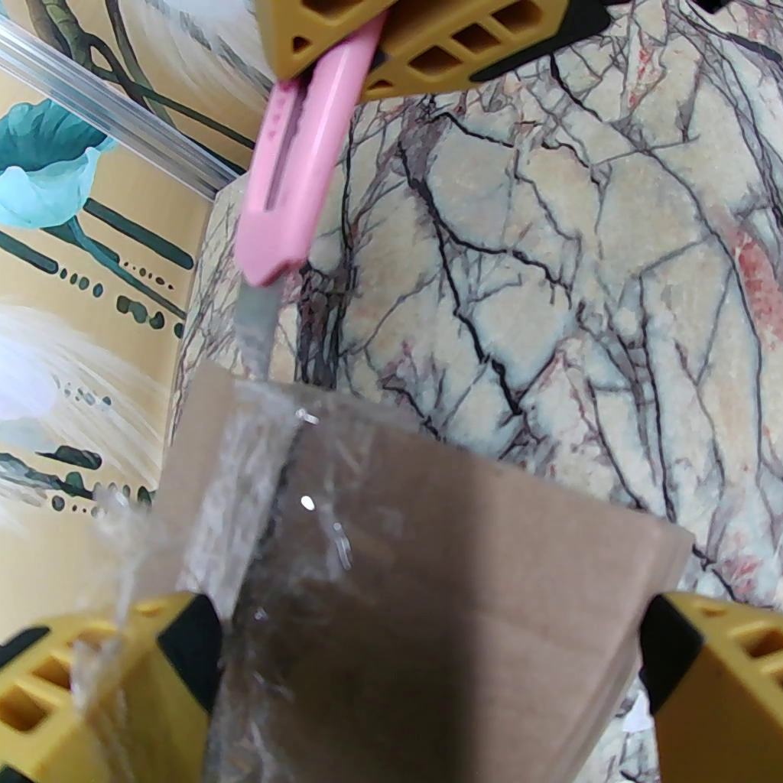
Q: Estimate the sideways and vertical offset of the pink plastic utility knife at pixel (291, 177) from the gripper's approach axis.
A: 22 mm left, 75 mm up
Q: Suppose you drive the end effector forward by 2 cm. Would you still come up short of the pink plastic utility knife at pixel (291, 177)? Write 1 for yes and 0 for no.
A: 1
